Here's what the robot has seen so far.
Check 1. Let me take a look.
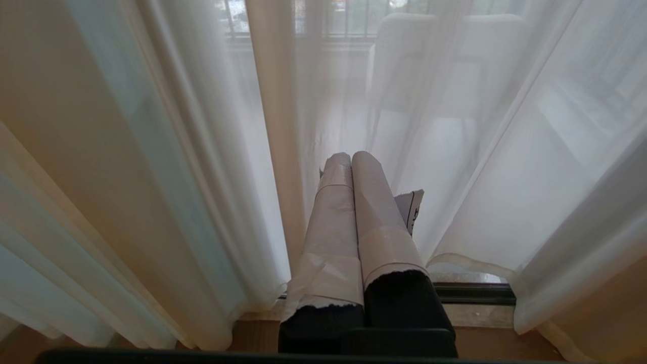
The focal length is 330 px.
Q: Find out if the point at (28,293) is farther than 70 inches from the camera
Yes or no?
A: No.
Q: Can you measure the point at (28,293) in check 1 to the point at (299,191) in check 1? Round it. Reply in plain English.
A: From the point at (28,293) in check 1 to the point at (299,191) in check 1 it is 34 inches.
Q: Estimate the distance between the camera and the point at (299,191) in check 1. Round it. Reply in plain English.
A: The camera depth at the point at (299,191) in check 1 is 30 inches.
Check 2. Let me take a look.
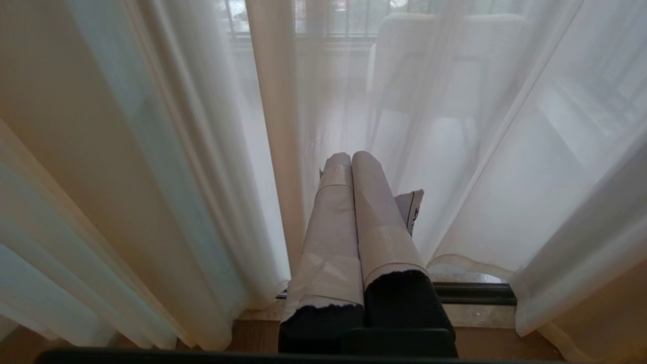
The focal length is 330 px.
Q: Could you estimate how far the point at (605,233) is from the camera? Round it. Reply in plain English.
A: The point at (605,233) sits 27 inches from the camera.
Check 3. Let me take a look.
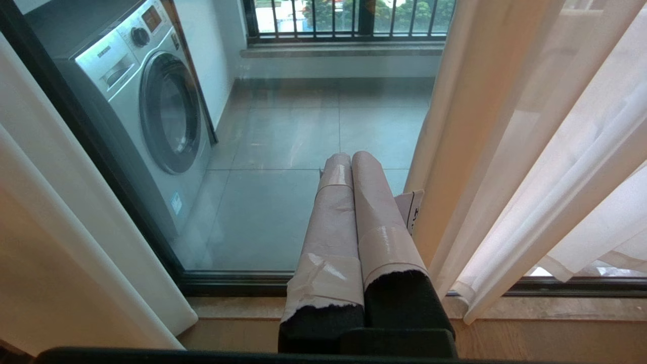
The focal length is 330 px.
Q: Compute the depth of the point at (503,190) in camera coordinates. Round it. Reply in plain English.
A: By my estimate, the point at (503,190) is 29 inches from the camera.
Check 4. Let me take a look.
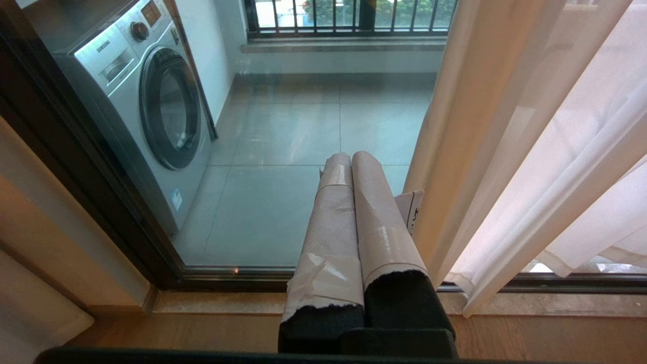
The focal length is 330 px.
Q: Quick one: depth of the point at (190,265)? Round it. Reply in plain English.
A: The distance between the lens and the point at (190,265) is 49 inches.
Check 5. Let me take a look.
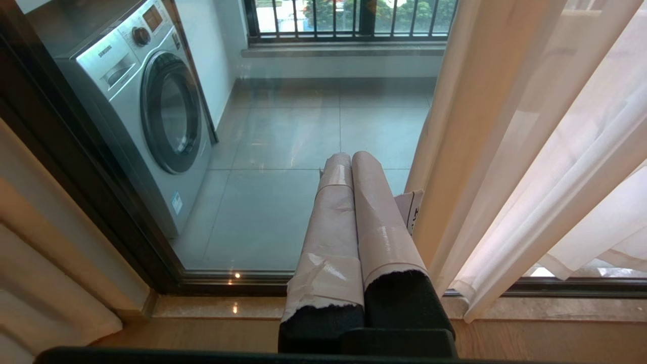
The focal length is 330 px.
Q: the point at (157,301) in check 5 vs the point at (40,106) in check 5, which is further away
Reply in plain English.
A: Between the point at (40,106) in check 5 and the point at (157,301) in check 5, the one that lies farther from the camera is the point at (157,301) in check 5.
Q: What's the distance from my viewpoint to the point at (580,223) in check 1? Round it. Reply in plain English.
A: The point at (580,223) in check 1 lies at roughly 29 inches from the camera.
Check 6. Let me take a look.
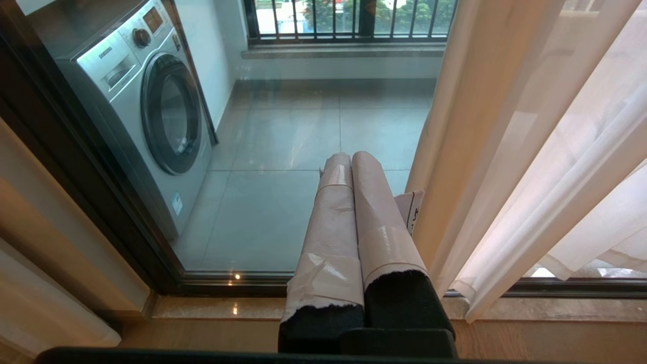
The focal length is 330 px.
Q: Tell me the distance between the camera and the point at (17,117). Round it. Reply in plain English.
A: From where the picture was taken, the point at (17,117) is about 29 inches away.
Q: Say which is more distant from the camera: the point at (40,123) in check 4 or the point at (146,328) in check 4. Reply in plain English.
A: In terms of distance to the camera, between the point at (40,123) in check 4 and the point at (146,328) in check 4 the larger belongs to the point at (146,328) in check 4.
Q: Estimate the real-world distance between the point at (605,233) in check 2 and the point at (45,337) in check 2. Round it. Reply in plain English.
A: The Euclidean distance from the point at (605,233) in check 2 to the point at (45,337) in check 2 measures 62 inches.
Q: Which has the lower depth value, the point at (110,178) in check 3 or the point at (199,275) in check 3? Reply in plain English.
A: Depth-wise, of the point at (110,178) in check 3 and the point at (199,275) in check 3, the nearer is the point at (110,178) in check 3.
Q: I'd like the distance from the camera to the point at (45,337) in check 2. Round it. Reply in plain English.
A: The camera depth at the point at (45,337) in check 2 is 40 inches.
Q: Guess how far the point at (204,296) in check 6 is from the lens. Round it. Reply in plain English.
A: The point at (204,296) in check 6 appears at a camera distance of 48 inches.
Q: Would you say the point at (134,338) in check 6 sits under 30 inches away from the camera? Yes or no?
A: No.
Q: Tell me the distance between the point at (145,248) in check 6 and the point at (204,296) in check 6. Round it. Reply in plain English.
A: The segment joining the point at (145,248) in check 6 and the point at (204,296) in check 6 has a length of 12 inches.
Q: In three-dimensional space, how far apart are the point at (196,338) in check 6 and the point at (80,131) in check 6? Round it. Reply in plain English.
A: The distance of the point at (196,338) in check 6 from the point at (80,131) in check 6 is about 29 inches.
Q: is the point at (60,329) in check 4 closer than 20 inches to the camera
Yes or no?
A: No.
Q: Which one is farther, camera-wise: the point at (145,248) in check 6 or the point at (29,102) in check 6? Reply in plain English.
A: Looking at the point at (145,248) in check 6 and the point at (29,102) in check 6, the one further back is the point at (145,248) in check 6.
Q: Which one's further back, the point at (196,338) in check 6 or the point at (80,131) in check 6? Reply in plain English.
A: For the point at (196,338) in check 6 versus the point at (80,131) in check 6, the deeper object is the point at (196,338) in check 6.
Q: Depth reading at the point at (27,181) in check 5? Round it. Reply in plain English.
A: From the lens, the point at (27,181) in check 5 is about 31 inches away.
